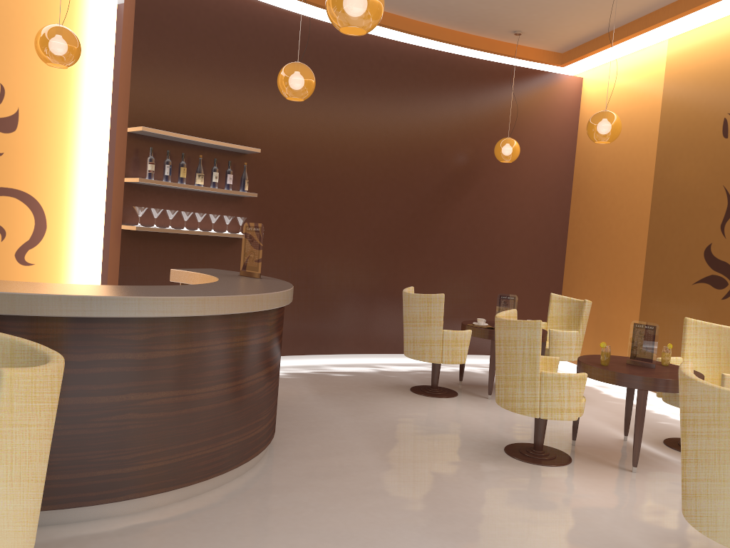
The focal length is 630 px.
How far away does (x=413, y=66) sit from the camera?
24.6ft

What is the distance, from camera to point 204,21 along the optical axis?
6091mm

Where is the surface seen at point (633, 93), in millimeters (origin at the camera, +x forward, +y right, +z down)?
(7302, 3100, -2087)

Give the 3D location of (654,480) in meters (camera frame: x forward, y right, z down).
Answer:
(4.26, 1.95, 1.39)

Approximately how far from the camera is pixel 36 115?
571cm

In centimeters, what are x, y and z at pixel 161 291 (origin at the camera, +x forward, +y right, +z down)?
(330, -106, 9)

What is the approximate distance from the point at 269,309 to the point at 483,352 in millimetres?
4978

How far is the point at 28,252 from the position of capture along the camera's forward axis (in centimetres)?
577

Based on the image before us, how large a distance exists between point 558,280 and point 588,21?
321 cm

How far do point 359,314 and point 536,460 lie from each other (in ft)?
11.1

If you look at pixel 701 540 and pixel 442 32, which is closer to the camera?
pixel 701 540

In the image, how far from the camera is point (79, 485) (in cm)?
297

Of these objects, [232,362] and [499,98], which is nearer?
[232,362]

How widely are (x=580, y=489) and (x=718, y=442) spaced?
1.61 meters

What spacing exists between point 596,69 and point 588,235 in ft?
6.90

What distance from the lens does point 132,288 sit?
332cm

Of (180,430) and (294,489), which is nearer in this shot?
(180,430)

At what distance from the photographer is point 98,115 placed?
245 inches

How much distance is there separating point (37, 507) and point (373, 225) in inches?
224

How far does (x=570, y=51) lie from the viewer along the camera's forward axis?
781 centimetres

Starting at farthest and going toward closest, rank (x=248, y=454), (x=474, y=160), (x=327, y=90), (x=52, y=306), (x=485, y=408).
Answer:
(x=474, y=160) → (x=327, y=90) → (x=485, y=408) → (x=248, y=454) → (x=52, y=306)

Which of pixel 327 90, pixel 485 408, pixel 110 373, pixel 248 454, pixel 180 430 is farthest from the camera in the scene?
pixel 327 90

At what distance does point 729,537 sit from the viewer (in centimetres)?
252
